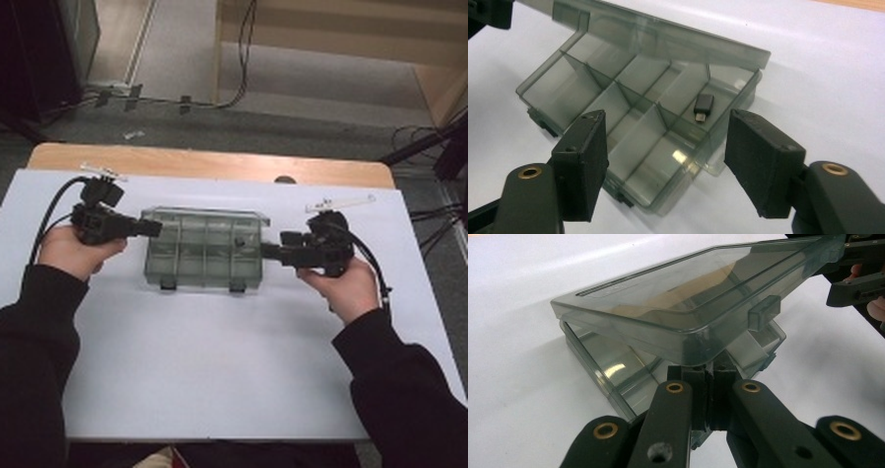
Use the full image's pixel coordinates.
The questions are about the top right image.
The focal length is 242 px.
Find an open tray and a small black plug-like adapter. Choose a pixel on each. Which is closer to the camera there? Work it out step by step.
Open tray: pixel (637, 128), depth ≈ 18.2 cm
Small black plug-like adapter: pixel (702, 105), depth ≈ 20.9 cm
Depths: 18.2 < 20.9
Answer: open tray
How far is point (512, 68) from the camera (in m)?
0.348
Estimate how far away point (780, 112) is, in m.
0.196
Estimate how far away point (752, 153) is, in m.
0.088
